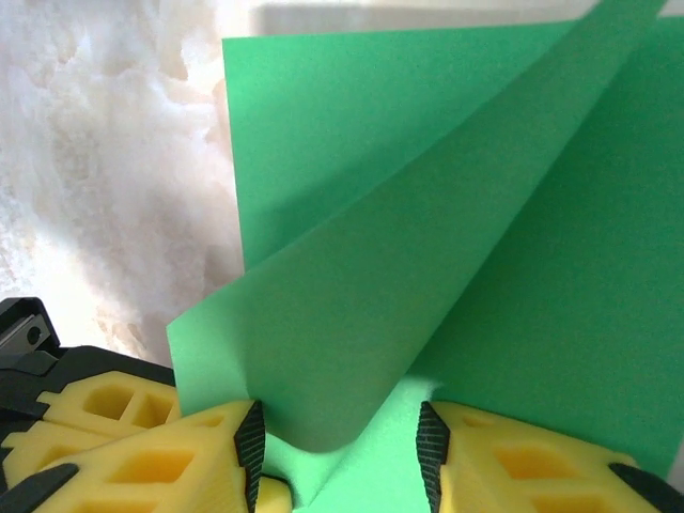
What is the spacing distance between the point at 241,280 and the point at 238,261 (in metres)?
0.039

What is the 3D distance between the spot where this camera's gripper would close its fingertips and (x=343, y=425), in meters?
0.001

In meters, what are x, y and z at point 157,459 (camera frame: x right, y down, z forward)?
(-0.032, 0.034, 0.072)

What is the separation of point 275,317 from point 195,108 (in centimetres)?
6.9

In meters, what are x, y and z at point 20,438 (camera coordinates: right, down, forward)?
(-0.074, 0.041, 0.096)

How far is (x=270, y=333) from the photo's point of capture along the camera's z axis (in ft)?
0.282

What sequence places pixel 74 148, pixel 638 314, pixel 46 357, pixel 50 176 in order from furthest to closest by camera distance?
pixel 50 176 → pixel 74 148 → pixel 46 357 → pixel 638 314

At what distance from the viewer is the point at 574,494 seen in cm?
5.8

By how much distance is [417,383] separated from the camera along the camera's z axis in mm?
88

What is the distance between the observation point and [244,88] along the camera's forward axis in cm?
9.7

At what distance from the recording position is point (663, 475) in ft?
0.216

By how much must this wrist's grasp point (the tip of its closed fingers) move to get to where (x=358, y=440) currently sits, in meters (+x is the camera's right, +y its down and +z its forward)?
(0.003, 0.009, 0.009)

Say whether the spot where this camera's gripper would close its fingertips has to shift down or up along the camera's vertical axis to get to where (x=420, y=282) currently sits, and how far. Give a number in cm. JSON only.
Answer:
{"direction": "up", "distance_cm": 3.2}

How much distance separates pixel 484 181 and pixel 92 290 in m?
0.203

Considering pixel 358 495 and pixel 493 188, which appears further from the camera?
pixel 358 495

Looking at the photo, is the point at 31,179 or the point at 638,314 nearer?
the point at 638,314

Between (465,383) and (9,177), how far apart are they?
0.282m

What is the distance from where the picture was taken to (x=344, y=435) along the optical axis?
0.310 ft

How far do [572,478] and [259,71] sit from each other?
9.7cm

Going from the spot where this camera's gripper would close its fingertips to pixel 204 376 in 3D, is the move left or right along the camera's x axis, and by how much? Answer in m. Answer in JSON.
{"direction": "left", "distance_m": 0.032}

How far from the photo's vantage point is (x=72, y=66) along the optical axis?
158 millimetres

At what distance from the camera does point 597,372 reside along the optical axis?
68 mm

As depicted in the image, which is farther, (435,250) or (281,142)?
(281,142)

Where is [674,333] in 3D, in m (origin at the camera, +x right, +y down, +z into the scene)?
(0.049, 0.011, 0.061)

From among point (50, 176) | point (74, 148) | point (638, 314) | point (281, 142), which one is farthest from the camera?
point (50, 176)

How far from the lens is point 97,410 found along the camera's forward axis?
0.358ft

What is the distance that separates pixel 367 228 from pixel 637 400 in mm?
51
